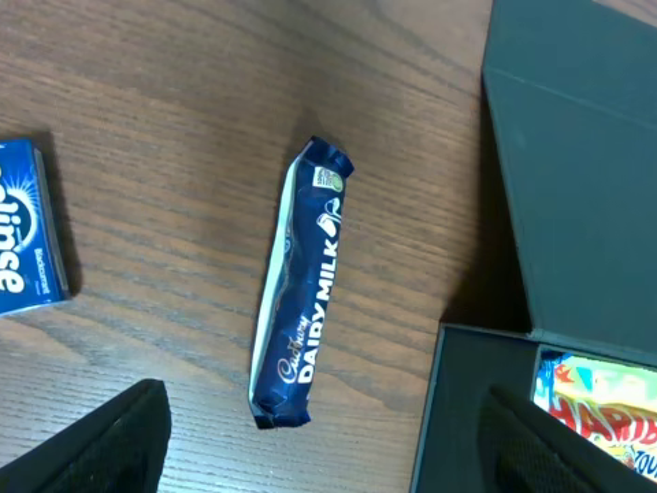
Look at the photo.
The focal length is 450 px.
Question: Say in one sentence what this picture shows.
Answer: It shows a wrapped chocolate bar on a wooden surface between a small box and a larger open box, seen from above a gripper.

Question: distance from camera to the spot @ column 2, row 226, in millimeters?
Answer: That's 192mm.

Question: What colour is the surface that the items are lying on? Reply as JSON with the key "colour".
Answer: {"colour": "brown"}

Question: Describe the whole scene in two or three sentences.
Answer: A Cadbury Dairy Milk bar in a wrapper lies on a wood-grain surface, with part of a small blue box at the left edge. On the right is a dark open box with a colourful packet inside it. Two black gripper fingers reach in from the bottom corners.

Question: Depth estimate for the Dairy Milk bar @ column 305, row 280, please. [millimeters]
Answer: Depth: 223mm.

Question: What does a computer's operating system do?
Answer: An operating system manages the computer's hardware and lets other programs run on it.

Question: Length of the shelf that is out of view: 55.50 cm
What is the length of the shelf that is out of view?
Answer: The shelf is 55.50 cm long.

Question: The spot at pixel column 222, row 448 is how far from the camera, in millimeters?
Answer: 231mm from the camera.

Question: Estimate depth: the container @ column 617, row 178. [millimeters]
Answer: Roughly 271mm.

